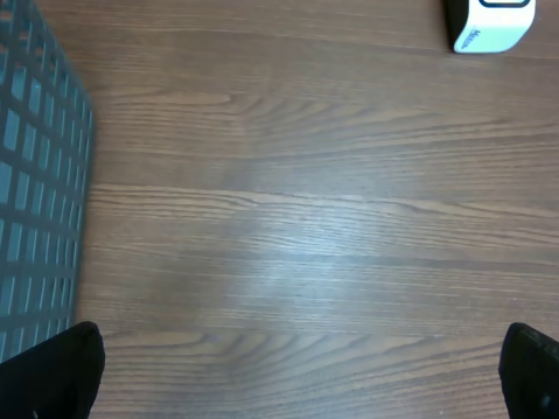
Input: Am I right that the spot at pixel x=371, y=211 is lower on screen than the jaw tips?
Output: No.
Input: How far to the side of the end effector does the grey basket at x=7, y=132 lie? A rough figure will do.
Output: 191 mm to the left.
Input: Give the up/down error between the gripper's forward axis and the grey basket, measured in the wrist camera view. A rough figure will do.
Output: 9 mm up.
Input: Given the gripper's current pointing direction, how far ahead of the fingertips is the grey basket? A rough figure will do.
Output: Approx. 173 mm.
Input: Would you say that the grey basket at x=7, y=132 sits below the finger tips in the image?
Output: No.
